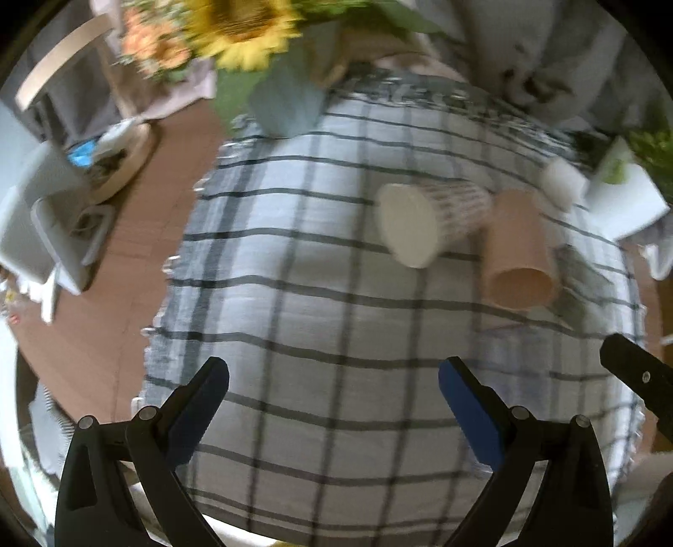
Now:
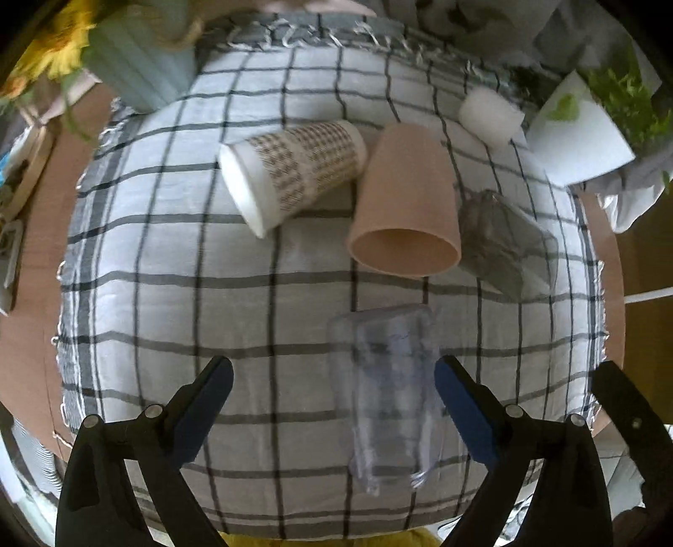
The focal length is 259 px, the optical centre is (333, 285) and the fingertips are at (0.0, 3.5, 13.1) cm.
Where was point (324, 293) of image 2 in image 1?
[457, 319]
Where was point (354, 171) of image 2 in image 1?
[485, 223]
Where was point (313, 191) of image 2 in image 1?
[460, 235]
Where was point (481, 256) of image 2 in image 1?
[559, 298]
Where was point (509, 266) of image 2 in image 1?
[579, 307]
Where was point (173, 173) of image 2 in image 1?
[317, 198]
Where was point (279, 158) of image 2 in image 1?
[445, 206]
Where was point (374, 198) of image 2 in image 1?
[504, 245]
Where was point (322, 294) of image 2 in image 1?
[456, 320]
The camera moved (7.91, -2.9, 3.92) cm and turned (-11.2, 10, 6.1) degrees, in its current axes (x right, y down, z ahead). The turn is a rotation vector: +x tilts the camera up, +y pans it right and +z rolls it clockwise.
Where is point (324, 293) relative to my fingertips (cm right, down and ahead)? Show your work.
Match in image 1: (457, 319)
Lens distortion: too large to triangulate
Estimated depth ≈ 19.1 cm
Right of the camera = (x − centre x) × depth / focal length = (324 − 333) × 19.1 / 259 = -0.7 cm
Down from the camera = (y − centre y) × depth / focal length = (293 − 285) × 19.1 / 259 = 0.6 cm
Offset = (right, down, depth) − fingertips = (-0.7, 0.6, 19.1) − (0.0, 3.5, 13.1) = (-0.7, -2.9, 6.0) cm
Between the fingers? no
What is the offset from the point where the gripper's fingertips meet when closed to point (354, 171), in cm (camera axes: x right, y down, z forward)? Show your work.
Match in image 1: (485, 223)
Lens distortion: too large to triangulate
Estimated depth ≈ 17.4 cm
Right of the camera ≈ 1.5 cm
Down from the camera ≈ -8.3 cm
Offset = (right, down, depth) − fingertips = (1.5, -8.3, 17.4) − (0.0, 3.5, 13.1) = (1.5, -11.8, 4.3) cm
Between the fingers? no
